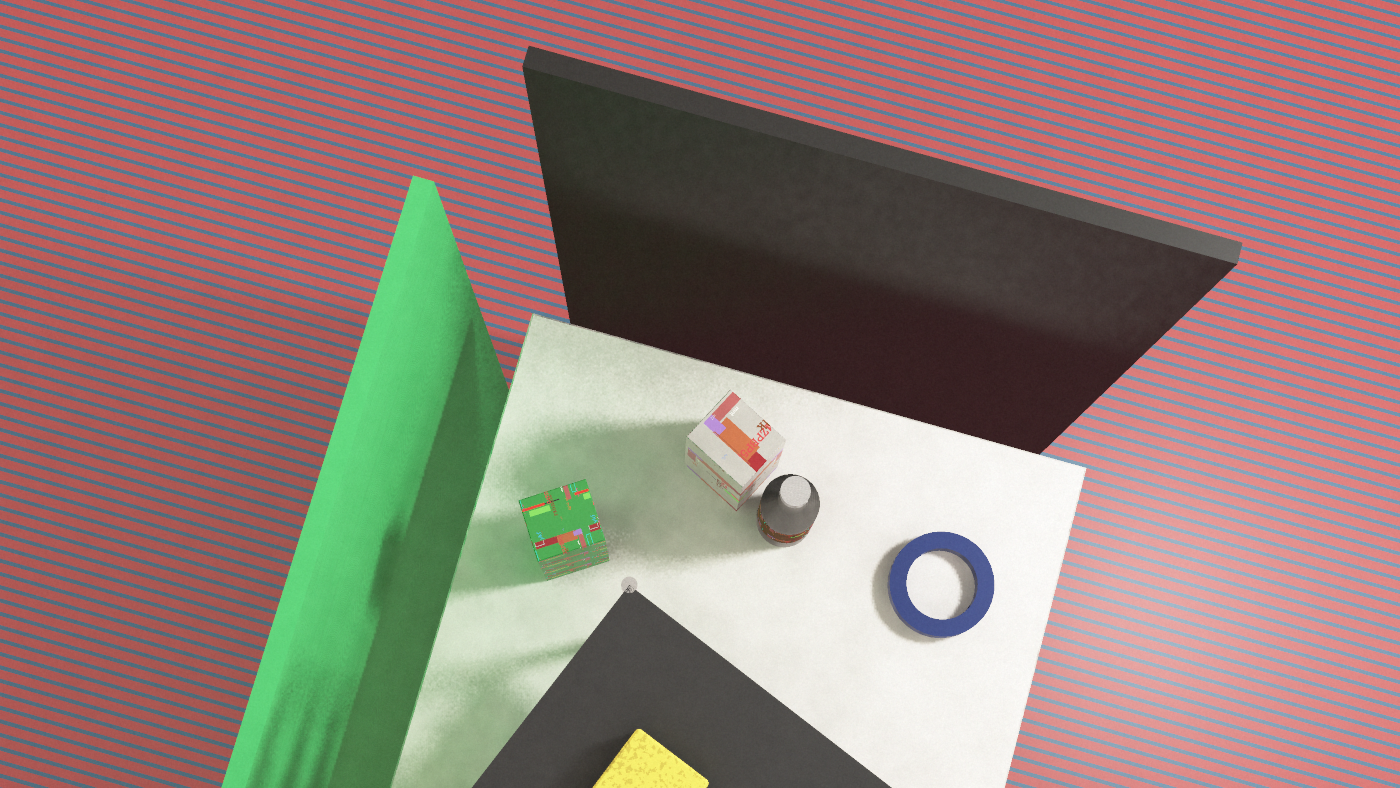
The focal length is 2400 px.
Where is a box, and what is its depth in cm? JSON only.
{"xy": [564, 530], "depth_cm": 238.3}
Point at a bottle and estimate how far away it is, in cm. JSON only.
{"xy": [787, 510], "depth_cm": 239.9}
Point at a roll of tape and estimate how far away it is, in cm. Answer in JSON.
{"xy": [968, 557], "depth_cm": 256.1}
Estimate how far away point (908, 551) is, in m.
2.561
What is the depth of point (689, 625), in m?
2.567
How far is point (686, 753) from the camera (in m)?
1.990
